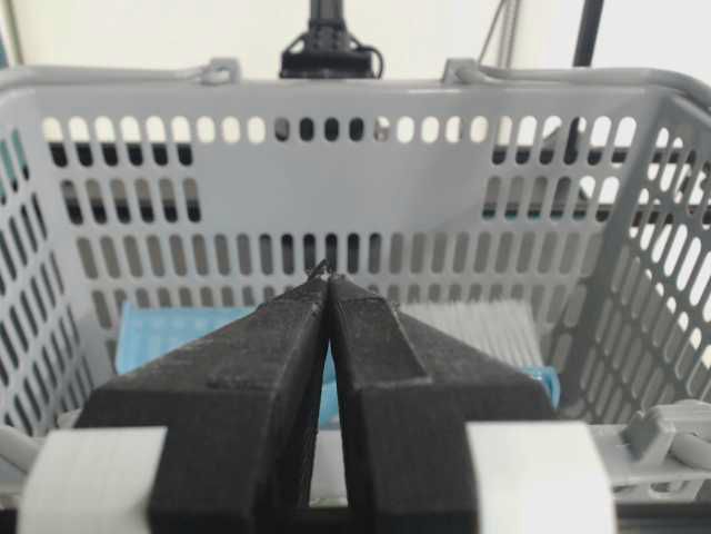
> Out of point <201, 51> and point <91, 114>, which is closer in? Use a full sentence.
In this photo, of point <201, 51> and point <91, 114>, the one closer to the camera is point <91, 114>.
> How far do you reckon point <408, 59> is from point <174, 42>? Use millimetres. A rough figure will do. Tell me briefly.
The real-world distance between point <408, 59> and point <174, 42> is approximately 341mm.
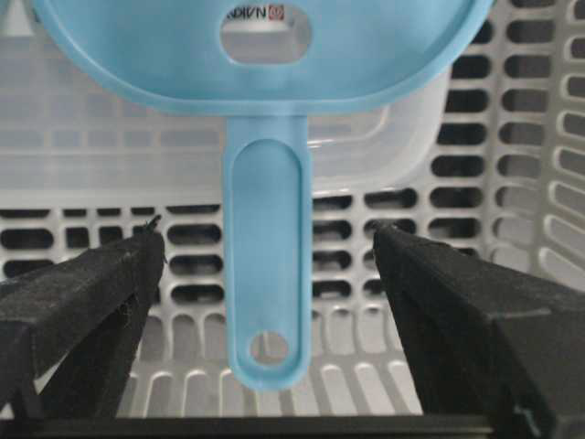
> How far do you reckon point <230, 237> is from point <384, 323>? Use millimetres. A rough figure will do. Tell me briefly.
The real-world distance between point <230, 237> and point <384, 323> is approximately 129mm.
